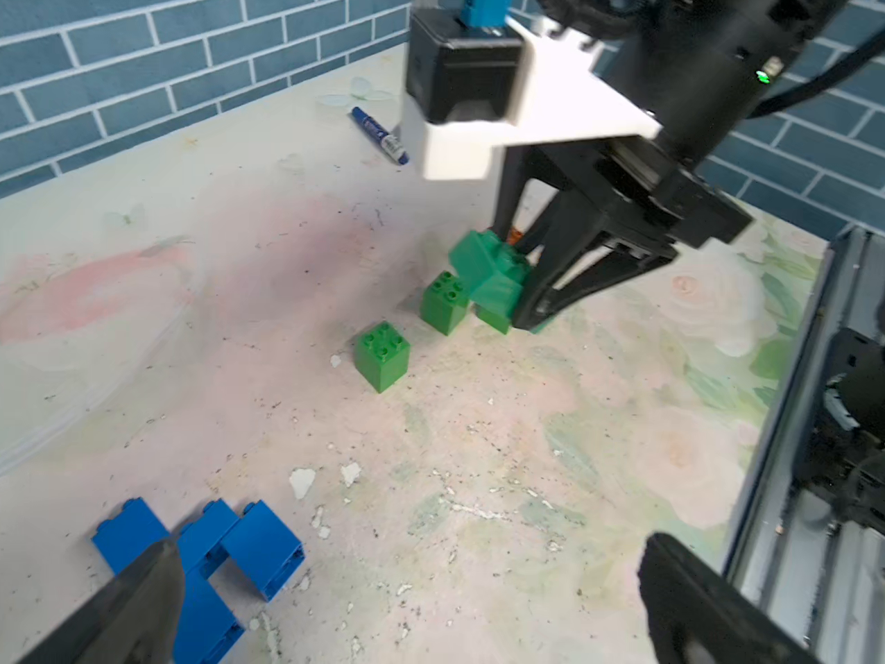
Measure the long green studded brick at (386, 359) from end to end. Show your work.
Real span ≈ 4.6 cm
Edge pixels: (363, 334), (401, 376)
Span in pixels = √((401 − 363)² + (376 − 334)²) = 57 px
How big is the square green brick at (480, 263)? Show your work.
Real span ≈ 4.1 cm
Edge pixels: (457, 244), (519, 296)
Span in pixels = √((519 − 457)² + (296 − 244)²) = 81 px
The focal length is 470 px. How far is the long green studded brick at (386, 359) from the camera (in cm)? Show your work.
Depth = focal length × real span ÷ span in pixels = 470 × 4.6 ÷ 57 = 37.9 cm
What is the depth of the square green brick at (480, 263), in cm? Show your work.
Depth = focal length × real span ÷ span in pixels = 470 × 4.1 ÷ 81 = 23.8 cm
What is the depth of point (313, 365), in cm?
39.9
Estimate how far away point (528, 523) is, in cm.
33.3
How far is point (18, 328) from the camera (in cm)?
39.7
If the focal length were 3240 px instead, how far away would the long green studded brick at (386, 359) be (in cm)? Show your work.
Depth = focal length × real span ÷ span in pixels = 3240 × 4.6 ÷ 57 = 261.5 cm
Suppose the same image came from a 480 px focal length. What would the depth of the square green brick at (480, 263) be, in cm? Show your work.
Depth = focal length × real span ÷ span in pixels = 480 × 4.1 ÷ 81 = 24.3 cm
